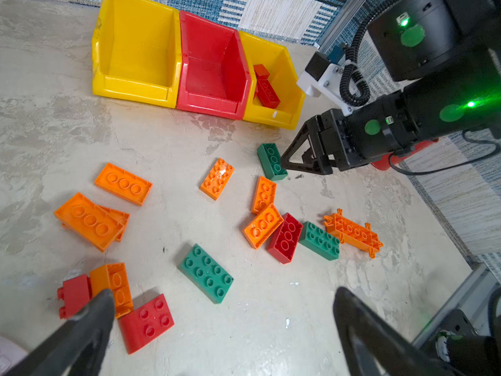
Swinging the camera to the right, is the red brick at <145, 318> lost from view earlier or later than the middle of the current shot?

Earlier.

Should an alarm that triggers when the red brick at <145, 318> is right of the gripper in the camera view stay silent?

Yes.

